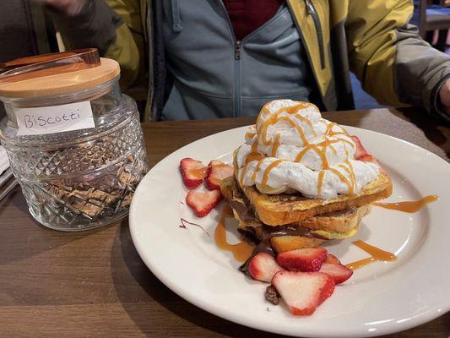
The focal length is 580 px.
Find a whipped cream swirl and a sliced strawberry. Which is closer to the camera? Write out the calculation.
Whipped cream swirl: at (300, 154), depth ≈ 45.6 cm
Sliced strawberry: at (303, 290), depth ≈ 38.8 cm
Comparison: 38.8 < 45.6
Closer: sliced strawberry
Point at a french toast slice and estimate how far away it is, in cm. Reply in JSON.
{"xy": [311, 205], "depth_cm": 44.8}
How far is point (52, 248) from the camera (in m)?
0.474
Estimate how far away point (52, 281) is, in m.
0.439
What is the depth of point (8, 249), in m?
0.478
